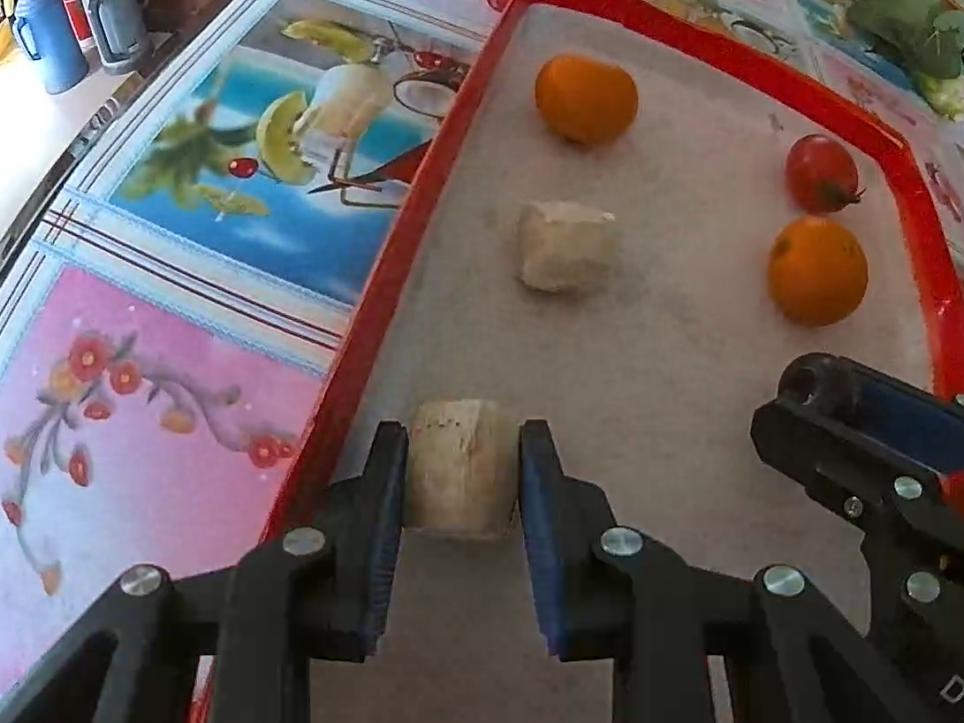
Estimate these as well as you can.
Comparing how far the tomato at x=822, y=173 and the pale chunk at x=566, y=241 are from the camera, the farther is the tomato.
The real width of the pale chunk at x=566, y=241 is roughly 0.025 meters.
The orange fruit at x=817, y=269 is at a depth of 0.141 meters.
